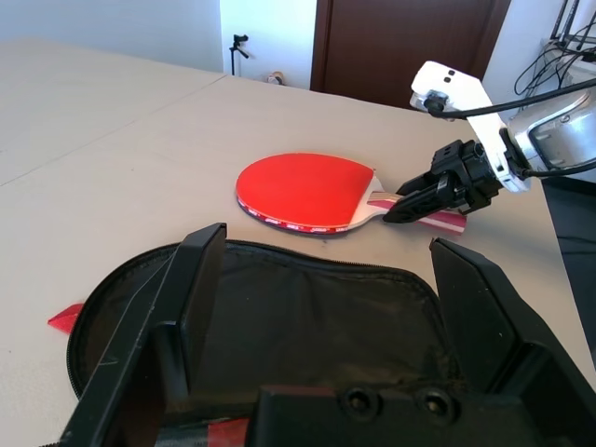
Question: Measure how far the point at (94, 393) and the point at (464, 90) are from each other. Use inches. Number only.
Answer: 13.2

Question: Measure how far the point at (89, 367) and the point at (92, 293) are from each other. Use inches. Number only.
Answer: 2.4

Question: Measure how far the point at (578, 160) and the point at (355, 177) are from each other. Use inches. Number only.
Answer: 8.6

